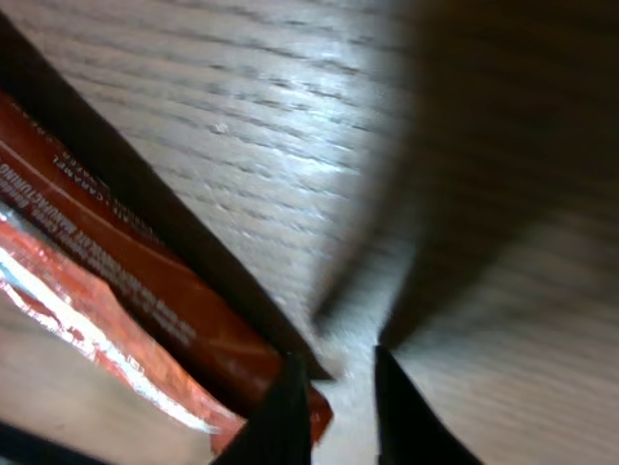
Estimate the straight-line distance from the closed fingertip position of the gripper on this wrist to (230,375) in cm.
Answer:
2.3

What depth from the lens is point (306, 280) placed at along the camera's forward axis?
8.7 cm

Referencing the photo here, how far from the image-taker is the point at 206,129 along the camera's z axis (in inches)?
2.67

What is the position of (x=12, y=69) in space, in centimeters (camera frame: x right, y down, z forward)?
(-5.0, -2.8, 7.3)

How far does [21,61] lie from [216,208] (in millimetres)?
39

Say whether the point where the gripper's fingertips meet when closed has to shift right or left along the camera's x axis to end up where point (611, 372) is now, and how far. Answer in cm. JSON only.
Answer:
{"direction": "right", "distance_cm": 5.3}

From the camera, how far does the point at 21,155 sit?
0.263ft

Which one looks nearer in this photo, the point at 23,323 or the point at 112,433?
the point at 23,323

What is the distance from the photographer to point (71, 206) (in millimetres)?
84

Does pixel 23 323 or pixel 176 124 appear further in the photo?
pixel 23 323

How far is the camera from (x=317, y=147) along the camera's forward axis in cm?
6.4

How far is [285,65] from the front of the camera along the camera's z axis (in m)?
0.06

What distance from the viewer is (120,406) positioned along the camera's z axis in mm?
194

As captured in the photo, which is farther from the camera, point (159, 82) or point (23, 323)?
point (23, 323)

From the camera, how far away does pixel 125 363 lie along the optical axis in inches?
4.11

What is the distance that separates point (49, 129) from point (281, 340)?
0.223 ft

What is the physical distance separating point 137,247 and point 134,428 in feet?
0.54

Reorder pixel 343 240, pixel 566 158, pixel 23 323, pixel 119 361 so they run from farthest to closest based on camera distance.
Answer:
pixel 23 323, pixel 119 361, pixel 343 240, pixel 566 158

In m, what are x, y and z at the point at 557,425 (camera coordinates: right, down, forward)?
(0.058, 0.045, 0.094)

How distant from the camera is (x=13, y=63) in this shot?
7.2 cm

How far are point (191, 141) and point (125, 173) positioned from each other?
0.77 inches

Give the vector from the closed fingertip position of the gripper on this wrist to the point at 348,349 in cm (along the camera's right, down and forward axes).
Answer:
(0.5, -0.7, 0.5)

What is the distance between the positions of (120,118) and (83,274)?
3.6 centimetres

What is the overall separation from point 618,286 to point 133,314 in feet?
0.30

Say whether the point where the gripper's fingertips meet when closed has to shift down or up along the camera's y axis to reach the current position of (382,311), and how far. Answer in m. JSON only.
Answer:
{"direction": "up", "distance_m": 0.018}

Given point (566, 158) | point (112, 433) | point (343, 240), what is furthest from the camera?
point (112, 433)

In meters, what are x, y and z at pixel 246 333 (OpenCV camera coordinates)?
(-0.014, 0.024, 0.098)
